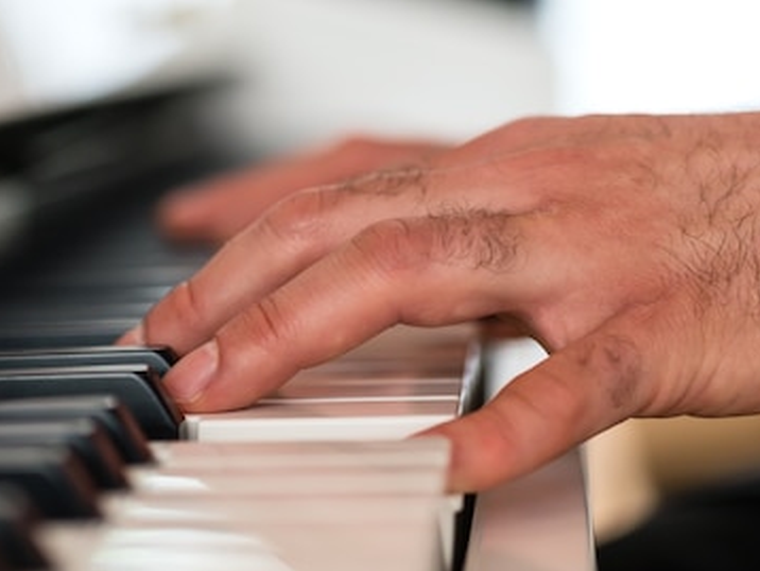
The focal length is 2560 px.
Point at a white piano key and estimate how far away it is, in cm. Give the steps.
Location: (321, 421)
Edge pixels: (183, 427), (459, 410)
Apparent size = √((459 − 183)² + (427 − 410)²) = 277 px
Physical size ≈ 5.0 cm
Distance from the camera = focal length × physical size ÷ apparent size = 2560 × 5.0 ÷ 277 = 46.2 cm
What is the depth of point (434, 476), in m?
0.43
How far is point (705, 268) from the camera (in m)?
0.50
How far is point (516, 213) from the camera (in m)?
0.51
